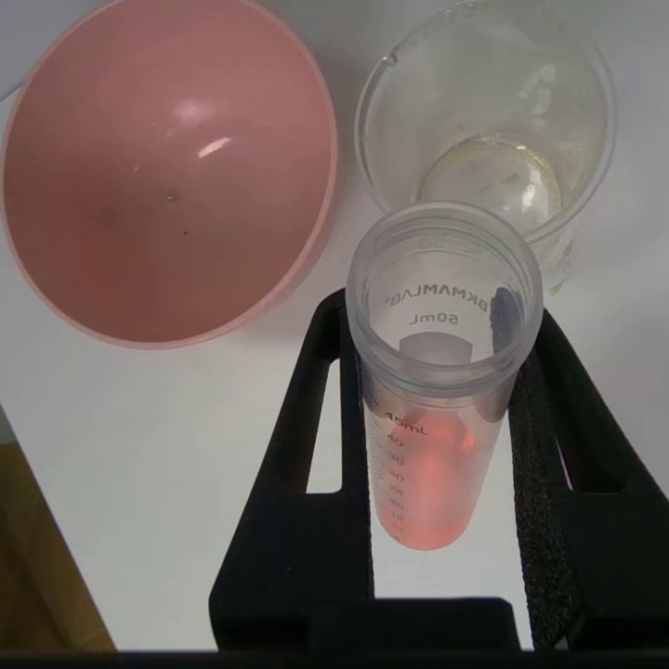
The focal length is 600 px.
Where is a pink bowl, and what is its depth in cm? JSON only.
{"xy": [169, 145], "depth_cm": 30.3}
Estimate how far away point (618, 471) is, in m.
0.081
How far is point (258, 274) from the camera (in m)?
0.302
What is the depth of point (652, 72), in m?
0.278
